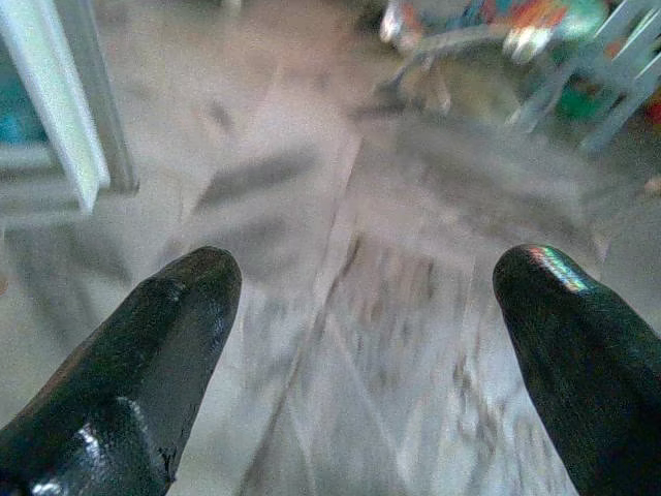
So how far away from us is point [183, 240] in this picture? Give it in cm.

91.2 centimetres

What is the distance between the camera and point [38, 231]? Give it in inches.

34.6 inches

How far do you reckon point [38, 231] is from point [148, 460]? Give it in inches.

39.8 inches

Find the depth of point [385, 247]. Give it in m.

1.039 metres

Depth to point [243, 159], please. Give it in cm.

108.8 centimetres

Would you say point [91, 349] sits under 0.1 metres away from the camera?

yes

